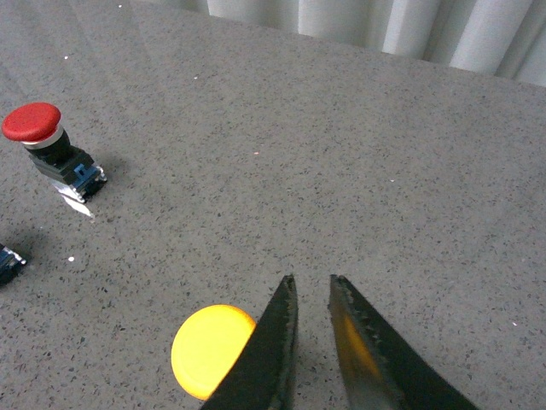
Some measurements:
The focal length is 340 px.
camera proximity point (493, 204) vs point (111, 132)	Point (493, 204).
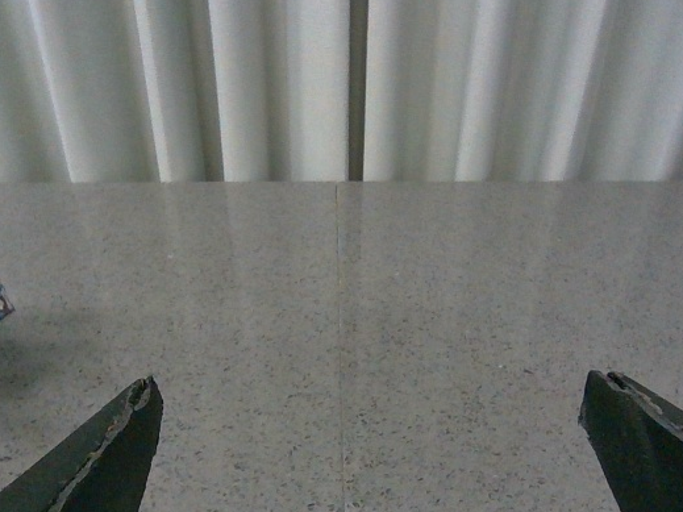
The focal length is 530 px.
camera proximity point (304, 352) vs point (338, 288)	Point (304, 352).
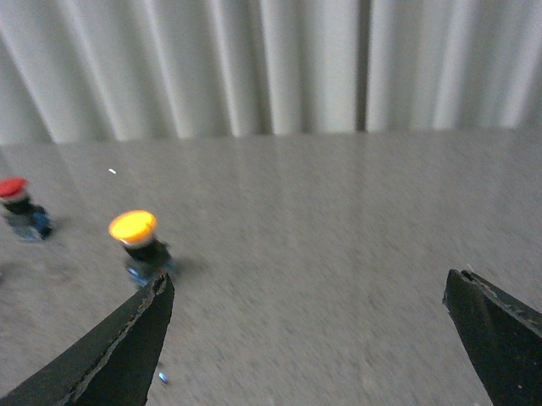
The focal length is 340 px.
camera proximity point (522, 30) vs point (212, 282)	Point (212, 282).
